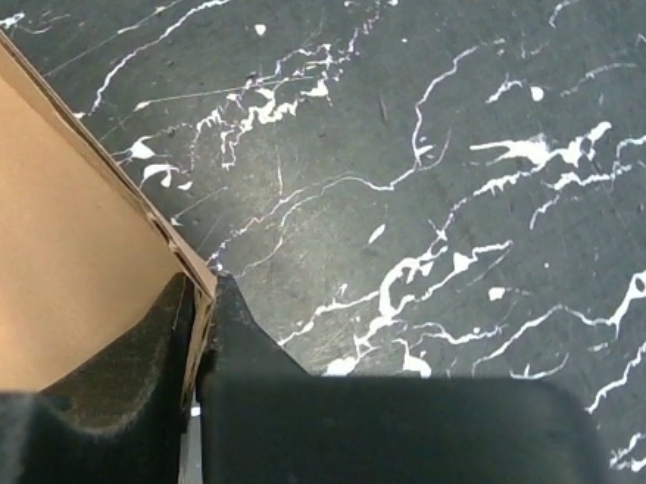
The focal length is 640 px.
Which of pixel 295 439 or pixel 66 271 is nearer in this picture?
pixel 295 439

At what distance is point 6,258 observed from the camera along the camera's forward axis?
0.809ft

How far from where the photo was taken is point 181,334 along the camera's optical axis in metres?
0.102

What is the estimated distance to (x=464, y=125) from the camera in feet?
0.952

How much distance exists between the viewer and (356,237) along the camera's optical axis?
0.283 metres

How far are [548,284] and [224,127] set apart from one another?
0.159 metres

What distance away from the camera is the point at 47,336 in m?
0.250

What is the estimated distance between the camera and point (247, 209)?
27.4 cm

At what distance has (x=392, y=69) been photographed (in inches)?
11.16

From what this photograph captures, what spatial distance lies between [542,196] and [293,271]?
0.379ft

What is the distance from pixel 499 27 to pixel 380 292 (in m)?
0.129

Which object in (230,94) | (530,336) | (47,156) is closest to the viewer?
(47,156)

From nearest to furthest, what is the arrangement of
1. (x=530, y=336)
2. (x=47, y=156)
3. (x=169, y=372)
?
(x=169, y=372) → (x=47, y=156) → (x=530, y=336)

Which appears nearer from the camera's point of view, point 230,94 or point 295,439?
point 295,439

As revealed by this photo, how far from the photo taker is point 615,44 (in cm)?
30.1

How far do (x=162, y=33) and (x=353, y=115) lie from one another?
0.297 ft

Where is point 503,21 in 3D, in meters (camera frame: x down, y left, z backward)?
(-0.098, -0.079, -0.292)

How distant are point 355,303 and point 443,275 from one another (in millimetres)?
41

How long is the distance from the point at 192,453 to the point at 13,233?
23.5 cm

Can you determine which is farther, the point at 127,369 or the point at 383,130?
the point at 383,130

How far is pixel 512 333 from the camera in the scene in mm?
297

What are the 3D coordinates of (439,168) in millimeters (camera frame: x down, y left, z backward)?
(-33, -50, -289)

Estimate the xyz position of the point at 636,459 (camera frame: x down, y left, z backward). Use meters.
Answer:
(0.097, -0.138, -0.309)
